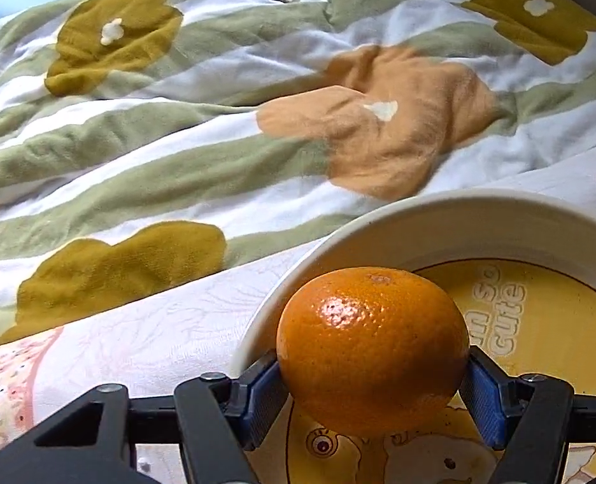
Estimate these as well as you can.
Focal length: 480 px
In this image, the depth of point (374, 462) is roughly sixteen centimetres.
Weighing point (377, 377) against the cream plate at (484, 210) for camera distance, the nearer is point (377, 377).
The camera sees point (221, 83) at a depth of sixty centimetres.
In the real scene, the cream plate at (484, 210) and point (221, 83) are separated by forty-nine centimetres, point to point.
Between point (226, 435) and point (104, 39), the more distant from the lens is point (104, 39).
